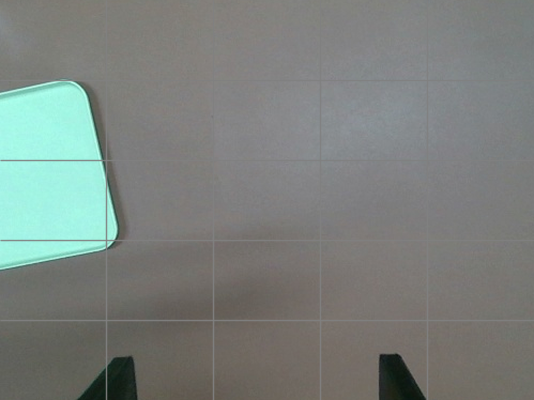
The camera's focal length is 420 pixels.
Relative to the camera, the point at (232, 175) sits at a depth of 63.9 centimeters.
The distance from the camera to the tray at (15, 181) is 66.3 centimeters.
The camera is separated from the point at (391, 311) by 63.4 centimeters.
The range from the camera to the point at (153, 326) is 66.7 centimeters.
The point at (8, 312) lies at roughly 68.5 centimeters from the camera.
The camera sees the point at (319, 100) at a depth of 62.0 centimeters.
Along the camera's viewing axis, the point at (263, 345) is 65.5 centimeters out.
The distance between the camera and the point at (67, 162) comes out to 65.4 centimeters.
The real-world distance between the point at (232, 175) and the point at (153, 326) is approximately 27.6 centimeters.
